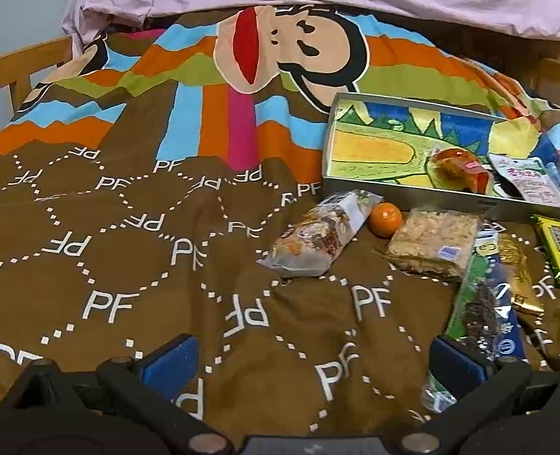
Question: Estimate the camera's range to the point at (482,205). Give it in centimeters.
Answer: About 34.5 cm.

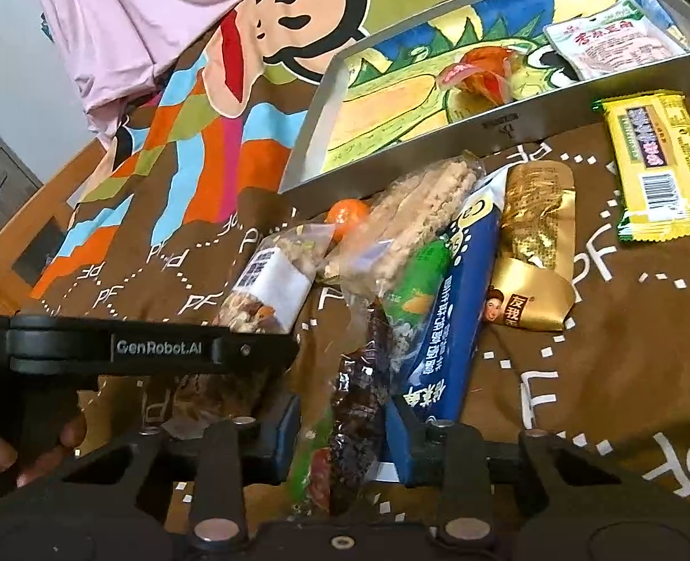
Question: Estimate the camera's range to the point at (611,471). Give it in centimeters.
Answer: About 6.4 cm.

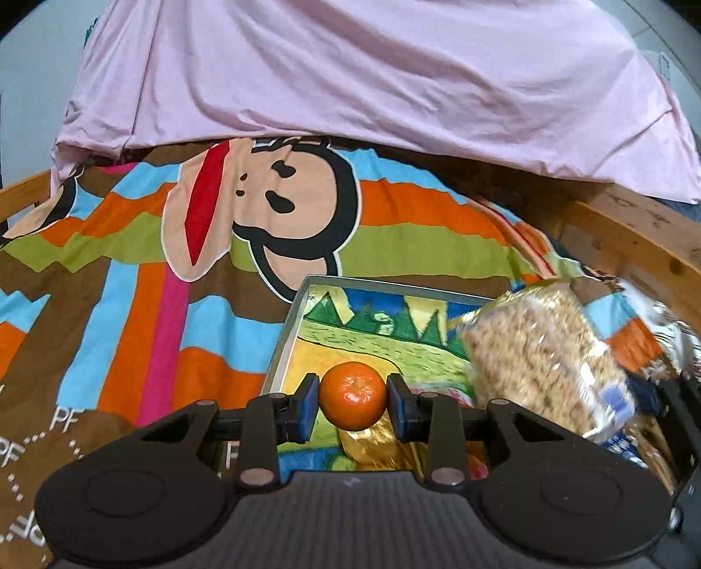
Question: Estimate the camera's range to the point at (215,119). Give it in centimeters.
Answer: About 47.9 cm.

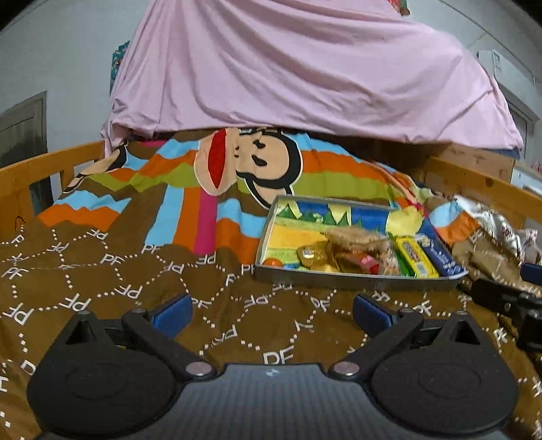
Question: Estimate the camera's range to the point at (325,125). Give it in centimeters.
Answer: About 70.4 cm.

